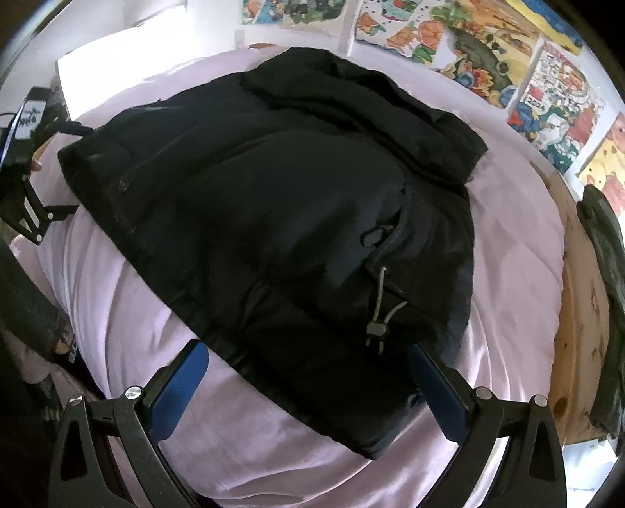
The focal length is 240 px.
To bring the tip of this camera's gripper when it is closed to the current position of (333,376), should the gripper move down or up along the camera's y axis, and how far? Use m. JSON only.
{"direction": "down", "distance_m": 0.020}

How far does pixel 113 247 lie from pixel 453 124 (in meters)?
0.563

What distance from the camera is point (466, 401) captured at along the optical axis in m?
0.061

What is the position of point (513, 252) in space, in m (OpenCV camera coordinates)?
(0.285, -0.029, 0.244)

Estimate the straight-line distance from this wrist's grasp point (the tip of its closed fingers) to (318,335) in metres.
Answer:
0.007

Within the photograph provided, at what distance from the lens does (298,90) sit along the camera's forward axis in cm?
33.1

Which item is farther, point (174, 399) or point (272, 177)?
point (272, 177)

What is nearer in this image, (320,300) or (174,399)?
(174,399)

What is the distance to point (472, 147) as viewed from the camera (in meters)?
0.329

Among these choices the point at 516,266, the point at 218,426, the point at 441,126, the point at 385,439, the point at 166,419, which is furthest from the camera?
the point at 441,126

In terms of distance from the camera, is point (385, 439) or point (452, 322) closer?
point (385, 439)

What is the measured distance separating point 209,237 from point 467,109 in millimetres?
795

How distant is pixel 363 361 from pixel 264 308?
0.064m

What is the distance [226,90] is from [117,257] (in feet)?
1.163

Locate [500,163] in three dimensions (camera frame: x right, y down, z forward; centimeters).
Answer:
(40.4, -23.2, 34.8)

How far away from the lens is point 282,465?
0.386ft

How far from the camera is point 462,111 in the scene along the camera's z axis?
0.496m

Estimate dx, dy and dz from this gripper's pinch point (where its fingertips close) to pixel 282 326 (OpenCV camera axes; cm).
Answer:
(-1.6, -0.6, 0.4)

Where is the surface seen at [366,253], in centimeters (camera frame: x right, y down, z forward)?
(3.5, -1.2, 14.7)

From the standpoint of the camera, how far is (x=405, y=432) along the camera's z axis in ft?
0.401

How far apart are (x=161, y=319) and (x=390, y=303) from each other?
150mm

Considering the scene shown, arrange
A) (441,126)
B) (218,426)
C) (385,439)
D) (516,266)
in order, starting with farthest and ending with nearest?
1. (441,126)
2. (516,266)
3. (218,426)
4. (385,439)

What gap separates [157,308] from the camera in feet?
0.467

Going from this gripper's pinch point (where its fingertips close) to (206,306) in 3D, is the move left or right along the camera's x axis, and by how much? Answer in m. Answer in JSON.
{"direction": "left", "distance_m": 0.063}

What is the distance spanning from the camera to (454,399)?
6.5 cm

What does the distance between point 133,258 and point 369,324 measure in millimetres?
172

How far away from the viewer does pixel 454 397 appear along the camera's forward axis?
0.216 ft
